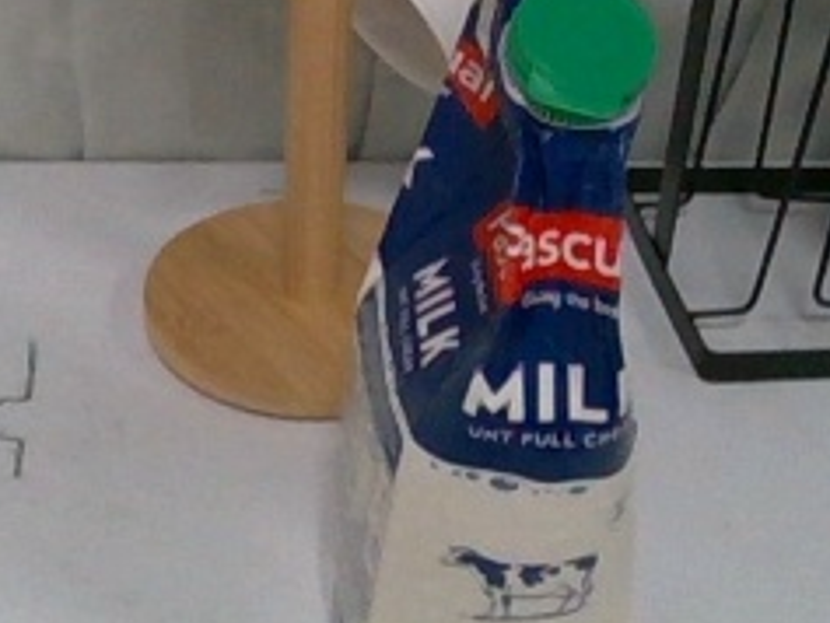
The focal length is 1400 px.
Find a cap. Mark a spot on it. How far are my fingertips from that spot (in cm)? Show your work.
Where the fingertips would meet: pixel (396, 463), depth: about 10.2 cm
Cap: pixel (579, 33), depth: about 28.3 cm
Ahead = object depth - fingertip depth = 28.3 - 10.2 = 18.1 cm
Right of the fingertips: about 5.3 cm
Down from the fingertips: about -4.9 cm
Straight-line distance = sqrt(ahead^2 + right^2 + down^2) = sqrt(18.1^2 + 5.3^2 + (-4.9)^2) = 19.5 cm
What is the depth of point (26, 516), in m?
0.448
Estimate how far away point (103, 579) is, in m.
0.425
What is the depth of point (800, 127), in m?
0.598
